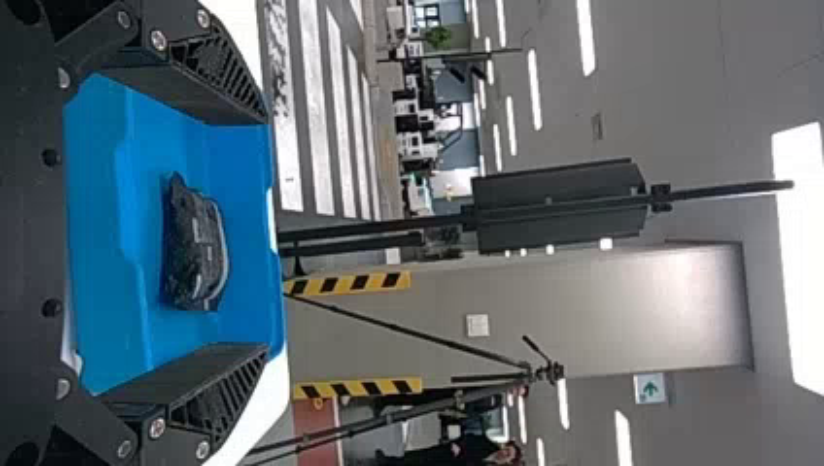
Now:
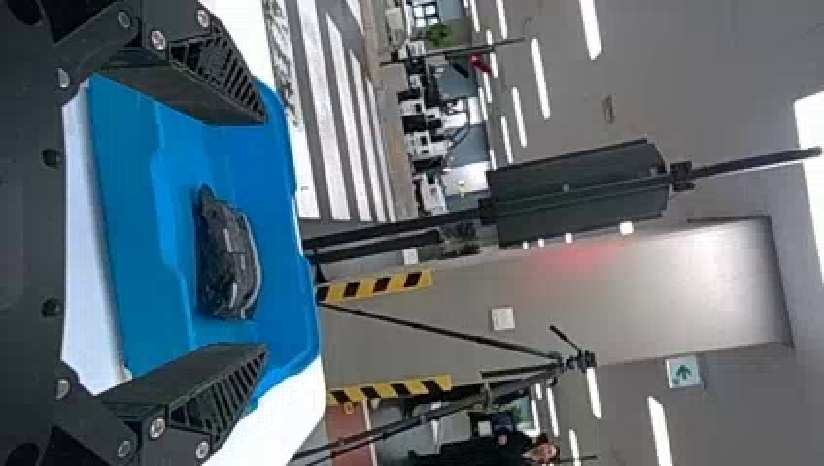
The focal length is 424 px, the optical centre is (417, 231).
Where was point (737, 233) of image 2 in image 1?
[710, 257]
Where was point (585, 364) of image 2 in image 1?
[554, 375]
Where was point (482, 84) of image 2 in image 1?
[478, 90]
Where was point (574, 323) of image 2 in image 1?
[547, 334]
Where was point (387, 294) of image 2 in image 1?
[364, 292]
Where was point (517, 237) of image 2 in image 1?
[499, 246]
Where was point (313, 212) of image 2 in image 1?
[297, 204]
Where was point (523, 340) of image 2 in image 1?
[496, 348]
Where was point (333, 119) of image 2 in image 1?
[325, 114]
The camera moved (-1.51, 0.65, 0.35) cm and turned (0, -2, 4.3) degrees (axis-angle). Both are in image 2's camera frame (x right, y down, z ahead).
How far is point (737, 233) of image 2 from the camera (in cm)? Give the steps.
Match in image 1: (710, 257)
Lens distortion: small
With the camera's turn undone = (710, 257) rotated by (0, 2, -4.3) degrees = (734, 234)
Shift in x = 734 - 737 = -3 px, too small to triangulate
Depth: about 233.4 cm
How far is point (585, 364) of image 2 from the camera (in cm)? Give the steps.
Match in image 1: (554, 375)
Lens distortion: small
With the camera's turn undone = (554, 375) rotated by (0, 2, -4.3) degrees = (581, 365)
Shift in x = 581 - 585 = -4 px, too small to triangulate
Depth: about 153.0 cm
